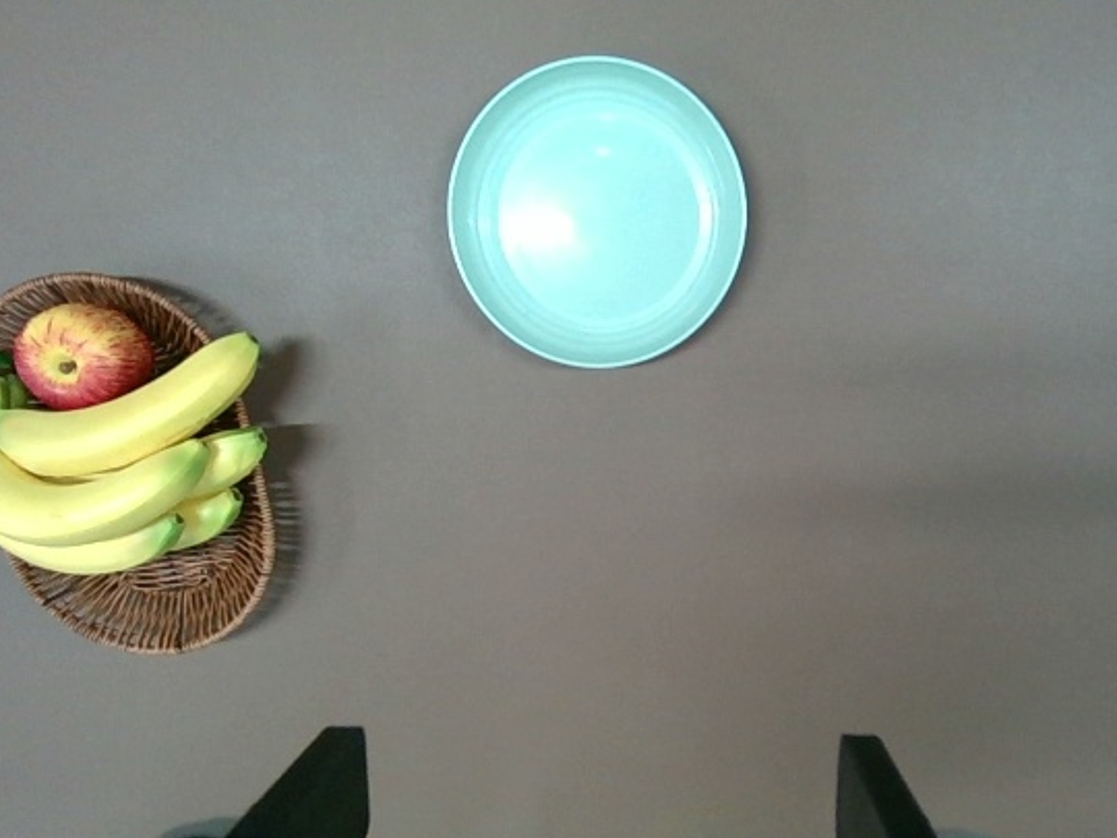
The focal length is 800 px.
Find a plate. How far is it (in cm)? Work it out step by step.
Pixel: (598, 203)
Edge pixels: (596, 56), (596, 367)
Size in pixels = 367 − 56 = 311 px
Real size ≈ 19.9 cm
Distance from the camera = focal length × real size ÷ size in pixels = 800 × 19.9 ÷ 311 = 51.2 cm
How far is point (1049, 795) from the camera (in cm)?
65.5
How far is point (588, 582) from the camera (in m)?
0.616
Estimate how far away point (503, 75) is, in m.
0.533
